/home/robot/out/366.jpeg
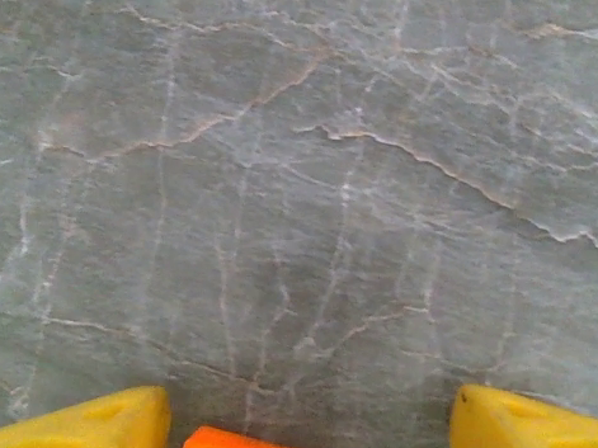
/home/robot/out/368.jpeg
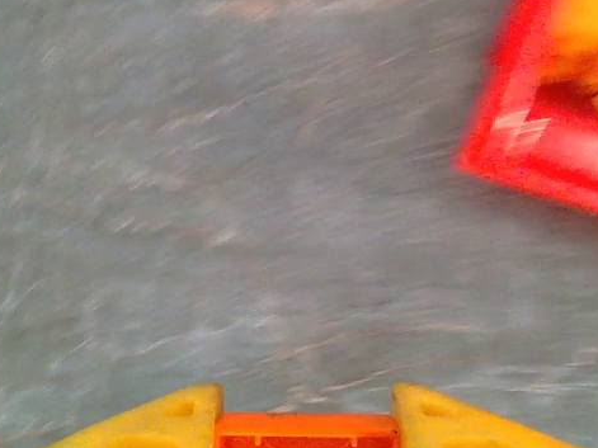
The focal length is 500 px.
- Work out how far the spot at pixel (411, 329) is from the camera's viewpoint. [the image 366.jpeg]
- 0.096 m.
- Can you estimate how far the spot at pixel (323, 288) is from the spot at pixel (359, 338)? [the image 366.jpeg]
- 0.012 m.
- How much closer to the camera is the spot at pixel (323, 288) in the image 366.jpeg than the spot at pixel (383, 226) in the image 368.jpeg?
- 0.094 m.
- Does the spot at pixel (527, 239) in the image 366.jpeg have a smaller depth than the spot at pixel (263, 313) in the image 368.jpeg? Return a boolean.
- True
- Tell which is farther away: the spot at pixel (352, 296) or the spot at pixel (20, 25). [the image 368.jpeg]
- The spot at pixel (20, 25).
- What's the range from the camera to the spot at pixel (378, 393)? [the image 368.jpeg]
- 0.182 m.
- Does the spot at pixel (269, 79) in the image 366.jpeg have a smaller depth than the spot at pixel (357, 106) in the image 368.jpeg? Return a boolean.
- True
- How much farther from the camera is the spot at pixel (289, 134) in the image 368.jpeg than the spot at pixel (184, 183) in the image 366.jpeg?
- 0.101 m.
